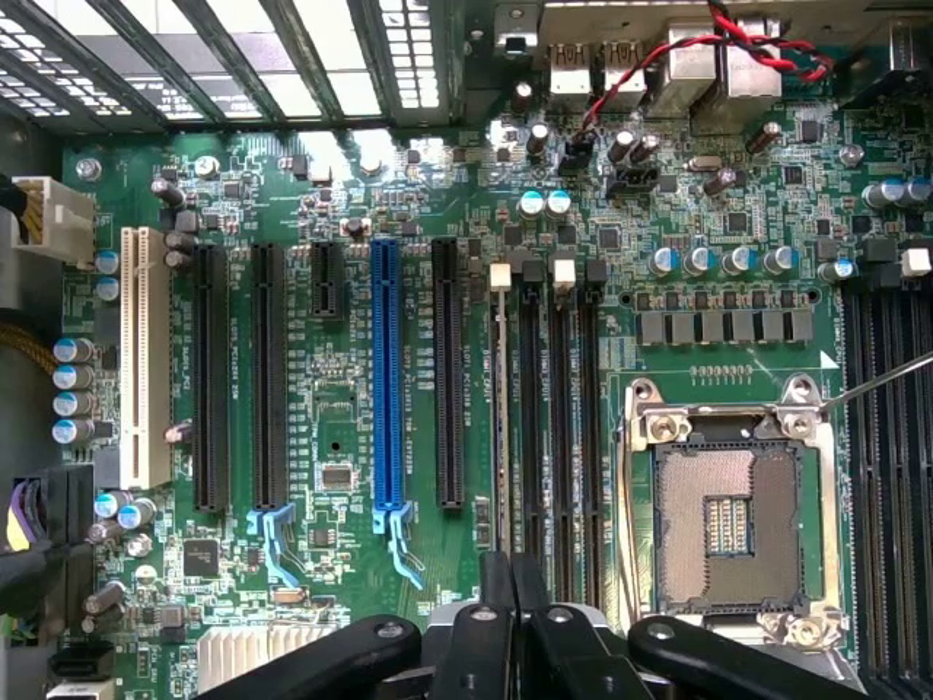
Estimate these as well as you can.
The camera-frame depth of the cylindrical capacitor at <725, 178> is 196 mm.
